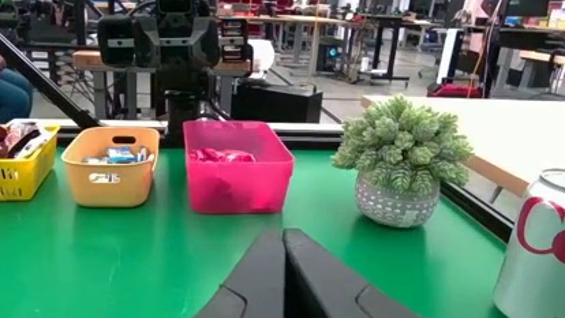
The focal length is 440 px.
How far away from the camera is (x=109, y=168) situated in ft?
1.672

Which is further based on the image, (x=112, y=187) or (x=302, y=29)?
(x=302, y=29)

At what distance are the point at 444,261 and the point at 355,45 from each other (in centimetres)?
428.5

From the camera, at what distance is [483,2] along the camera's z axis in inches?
149.88

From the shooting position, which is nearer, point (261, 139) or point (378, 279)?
point (378, 279)

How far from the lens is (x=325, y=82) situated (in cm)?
446.1

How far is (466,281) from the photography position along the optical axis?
0.454 m

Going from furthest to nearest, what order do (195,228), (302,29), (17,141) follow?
1. (302,29)
2. (17,141)
3. (195,228)

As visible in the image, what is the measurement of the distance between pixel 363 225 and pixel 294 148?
1.037ft

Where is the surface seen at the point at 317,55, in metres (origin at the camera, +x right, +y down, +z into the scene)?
(0.329, -1.030, 4.569)

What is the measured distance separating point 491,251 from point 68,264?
45.5 centimetres

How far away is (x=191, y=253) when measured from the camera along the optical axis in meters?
0.451

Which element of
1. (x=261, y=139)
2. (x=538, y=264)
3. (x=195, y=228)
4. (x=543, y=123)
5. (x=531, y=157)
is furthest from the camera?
(x=543, y=123)

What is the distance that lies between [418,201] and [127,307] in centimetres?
34.6

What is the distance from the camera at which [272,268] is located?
83 mm

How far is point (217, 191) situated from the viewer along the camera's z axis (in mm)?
517

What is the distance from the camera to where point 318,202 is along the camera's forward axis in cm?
60.6

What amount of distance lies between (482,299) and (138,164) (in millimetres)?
390

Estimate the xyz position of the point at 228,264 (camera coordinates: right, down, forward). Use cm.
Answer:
(-5.5, 10.5, 43.9)

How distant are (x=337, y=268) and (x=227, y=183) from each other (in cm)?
43.4

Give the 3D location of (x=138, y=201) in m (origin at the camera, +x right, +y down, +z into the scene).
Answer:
(-0.181, 0.053, 0.541)

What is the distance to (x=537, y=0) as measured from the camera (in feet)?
11.930

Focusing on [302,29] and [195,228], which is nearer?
[195,228]
